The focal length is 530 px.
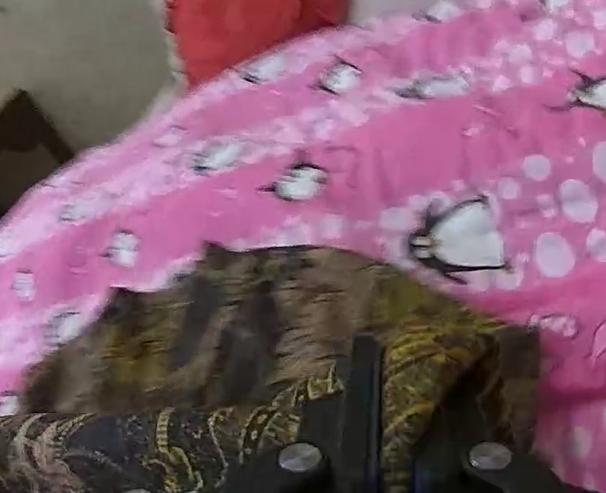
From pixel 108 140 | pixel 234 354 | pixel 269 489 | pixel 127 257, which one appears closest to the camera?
pixel 269 489

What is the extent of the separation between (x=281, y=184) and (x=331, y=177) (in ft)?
0.126

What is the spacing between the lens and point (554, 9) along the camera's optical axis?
30.5 centimetres

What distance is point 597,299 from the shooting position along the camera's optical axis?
7.44 inches

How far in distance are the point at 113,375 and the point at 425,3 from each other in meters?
0.604

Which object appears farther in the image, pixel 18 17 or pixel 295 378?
pixel 18 17

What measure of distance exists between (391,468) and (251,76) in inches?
19.16

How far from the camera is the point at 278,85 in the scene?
1.550 ft

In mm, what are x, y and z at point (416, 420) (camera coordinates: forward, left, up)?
(94, -21, -33)

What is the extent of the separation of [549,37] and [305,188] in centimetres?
18.2

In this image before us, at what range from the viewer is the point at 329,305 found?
261 millimetres

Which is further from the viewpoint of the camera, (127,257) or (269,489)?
(127,257)

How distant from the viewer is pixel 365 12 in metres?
0.699

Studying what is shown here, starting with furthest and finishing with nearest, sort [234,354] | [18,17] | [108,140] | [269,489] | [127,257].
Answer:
[108,140]
[18,17]
[127,257]
[234,354]
[269,489]

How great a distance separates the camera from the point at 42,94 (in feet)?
5.679

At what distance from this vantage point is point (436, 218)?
26.3 cm

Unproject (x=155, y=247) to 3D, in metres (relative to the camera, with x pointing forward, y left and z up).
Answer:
(0.397, 0.115, -0.002)

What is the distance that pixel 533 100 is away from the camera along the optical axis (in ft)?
0.851

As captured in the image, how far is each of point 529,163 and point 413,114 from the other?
0.090 m

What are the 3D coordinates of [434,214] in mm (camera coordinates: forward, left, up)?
(265, -67, 16)

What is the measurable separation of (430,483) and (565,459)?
118 mm

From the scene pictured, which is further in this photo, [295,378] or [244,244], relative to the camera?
[244,244]

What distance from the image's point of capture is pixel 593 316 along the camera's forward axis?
7.28 inches
